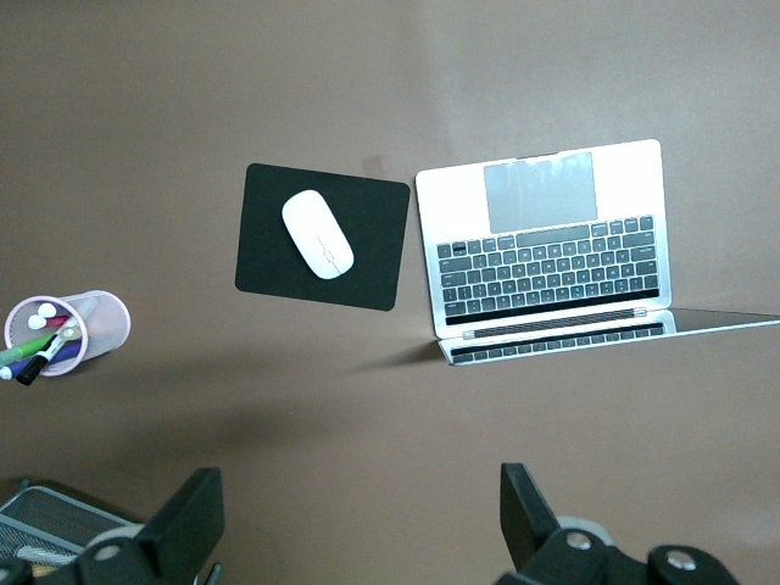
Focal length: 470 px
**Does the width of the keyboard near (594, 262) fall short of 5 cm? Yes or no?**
no

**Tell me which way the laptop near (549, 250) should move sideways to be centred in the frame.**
left

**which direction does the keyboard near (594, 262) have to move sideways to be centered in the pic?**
left

